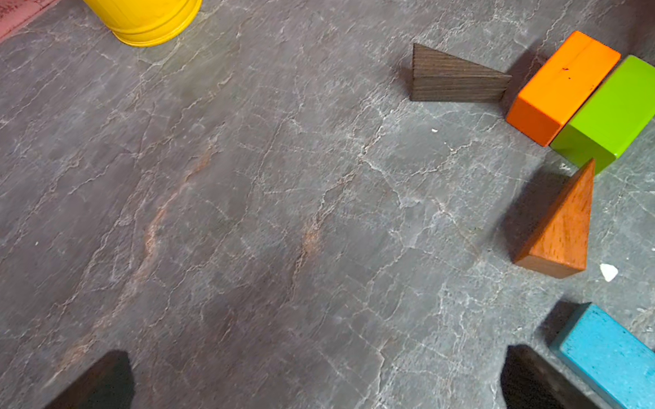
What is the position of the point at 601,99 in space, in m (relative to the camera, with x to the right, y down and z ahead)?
(0.157, -0.057, 0.217)

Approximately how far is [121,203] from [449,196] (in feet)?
0.757

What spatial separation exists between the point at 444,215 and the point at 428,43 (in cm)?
12.6

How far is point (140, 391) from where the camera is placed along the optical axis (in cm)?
24.0

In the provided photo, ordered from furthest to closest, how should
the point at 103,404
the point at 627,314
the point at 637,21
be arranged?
1. the point at 637,21
2. the point at 627,314
3. the point at 103,404

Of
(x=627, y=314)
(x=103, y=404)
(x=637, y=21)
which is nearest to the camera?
(x=103, y=404)

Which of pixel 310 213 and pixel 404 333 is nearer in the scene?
pixel 404 333

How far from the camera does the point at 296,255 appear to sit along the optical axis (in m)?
0.248

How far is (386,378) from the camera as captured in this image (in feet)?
0.729

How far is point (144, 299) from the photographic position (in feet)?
0.836

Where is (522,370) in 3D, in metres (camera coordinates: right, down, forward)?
(0.045, 0.035, 0.094)

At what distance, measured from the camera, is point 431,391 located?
0.714 feet

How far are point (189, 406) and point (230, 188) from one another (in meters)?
0.124

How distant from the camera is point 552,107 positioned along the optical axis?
21.9cm

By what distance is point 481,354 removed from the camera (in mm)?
219

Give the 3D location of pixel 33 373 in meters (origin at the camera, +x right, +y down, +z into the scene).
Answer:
(-0.187, 0.099, 0.252)

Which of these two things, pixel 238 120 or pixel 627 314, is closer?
pixel 627 314

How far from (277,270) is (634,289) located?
7.84 inches

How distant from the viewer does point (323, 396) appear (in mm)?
225

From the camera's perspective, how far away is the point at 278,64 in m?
0.293

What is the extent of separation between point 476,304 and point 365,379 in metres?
0.073

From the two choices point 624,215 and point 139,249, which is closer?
point 624,215

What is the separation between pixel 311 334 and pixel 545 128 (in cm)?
18.1
